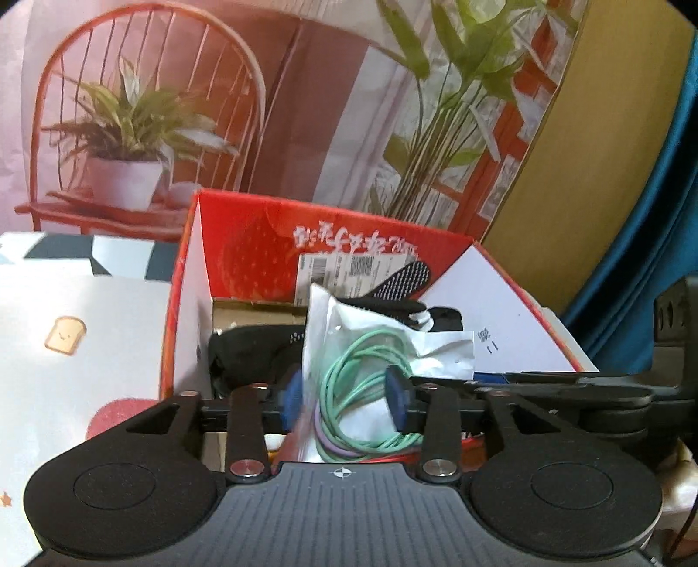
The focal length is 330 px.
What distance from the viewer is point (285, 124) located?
433 mm

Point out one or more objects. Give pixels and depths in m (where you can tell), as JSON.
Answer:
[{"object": "black dotted glove", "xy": [402, 284], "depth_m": 0.356}, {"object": "blue curtain", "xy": [646, 218]}, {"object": "white patterned tablecloth", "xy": [79, 349], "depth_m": 0.218}, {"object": "open red cardboard box", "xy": [244, 244], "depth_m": 0.278}, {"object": "coiled green cable", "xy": [371, 375]}]

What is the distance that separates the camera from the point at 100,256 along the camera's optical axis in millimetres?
315

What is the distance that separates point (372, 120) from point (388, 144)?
5.3 cm

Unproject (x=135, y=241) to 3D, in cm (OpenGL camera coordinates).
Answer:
(-28.7, 7.1, -36.5)

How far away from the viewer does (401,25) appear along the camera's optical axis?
0.356m

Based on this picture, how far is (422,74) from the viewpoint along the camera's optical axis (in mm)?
420

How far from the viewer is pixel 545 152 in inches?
21.33

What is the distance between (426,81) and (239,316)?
0.452 m

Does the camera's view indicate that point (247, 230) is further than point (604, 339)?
No

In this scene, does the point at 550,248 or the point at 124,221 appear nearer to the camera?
the point at 124,221

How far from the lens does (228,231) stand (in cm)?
26.5

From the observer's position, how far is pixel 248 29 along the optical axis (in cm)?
31.7

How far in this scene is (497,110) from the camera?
48.2 cm

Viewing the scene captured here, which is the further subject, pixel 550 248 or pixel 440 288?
pixel 550 248

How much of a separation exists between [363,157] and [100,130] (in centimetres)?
43.6

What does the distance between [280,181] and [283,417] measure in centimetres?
47.1

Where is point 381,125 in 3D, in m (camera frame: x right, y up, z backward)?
(0.056, 0.273, -0.473)
